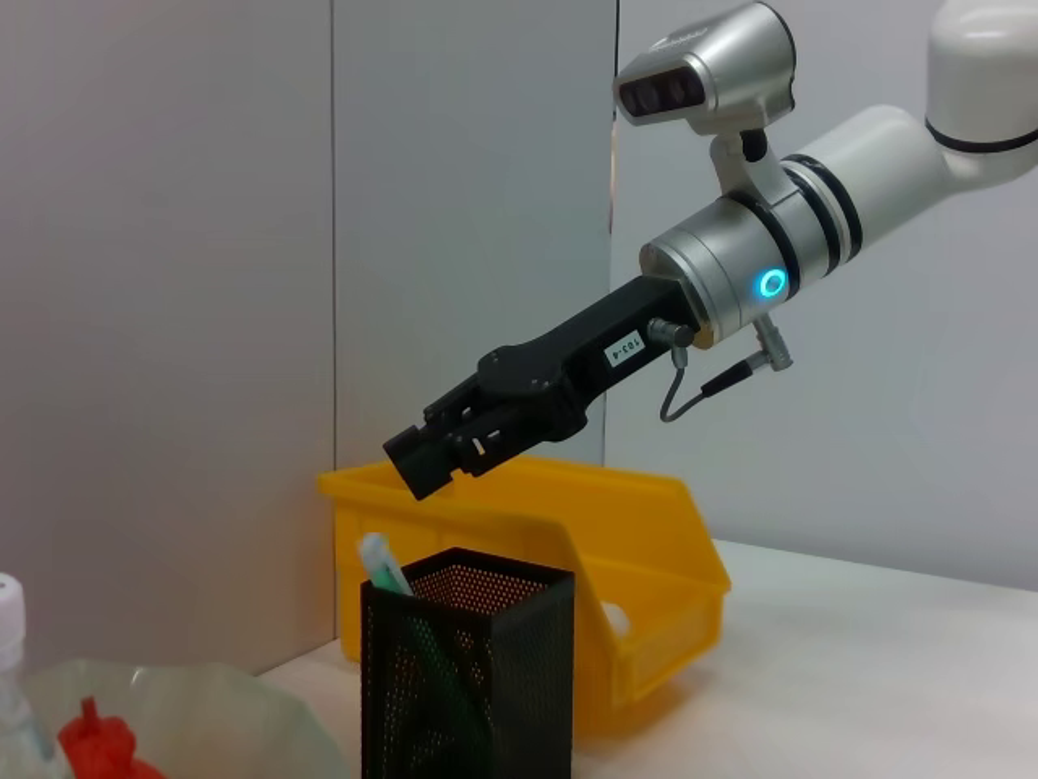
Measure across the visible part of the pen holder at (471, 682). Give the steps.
True size ≈ 9.7 cm
Edges: (360, 663), (573, 663)
Size in pixels = 573 - 360 = 213 px
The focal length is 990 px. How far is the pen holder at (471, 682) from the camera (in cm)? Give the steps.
Distance = focal length * true size / size in pixels = 990 * 9.7 / 213 = 45.1 cm
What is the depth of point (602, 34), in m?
0.919
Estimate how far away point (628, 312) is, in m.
0.449
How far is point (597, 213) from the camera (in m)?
0.941
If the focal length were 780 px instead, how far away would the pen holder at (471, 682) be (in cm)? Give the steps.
Distance = focal length * true size / size in pixels = 780 * 9.7 / 213 = 35.5 cm
